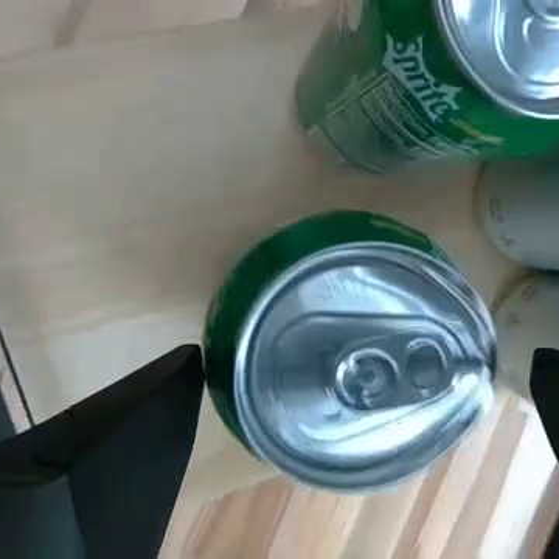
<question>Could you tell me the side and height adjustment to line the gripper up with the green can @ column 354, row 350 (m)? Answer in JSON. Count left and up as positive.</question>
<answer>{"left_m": 0.006, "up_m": 0.006}</answer>
